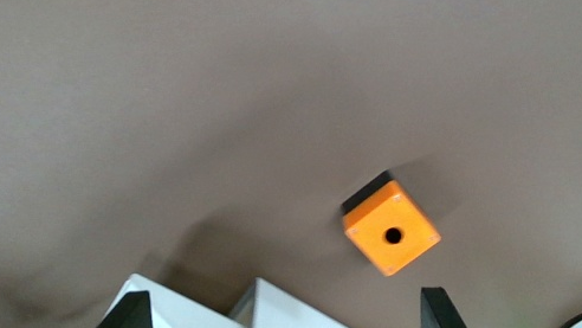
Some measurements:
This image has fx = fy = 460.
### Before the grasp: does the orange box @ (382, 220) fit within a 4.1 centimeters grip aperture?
no

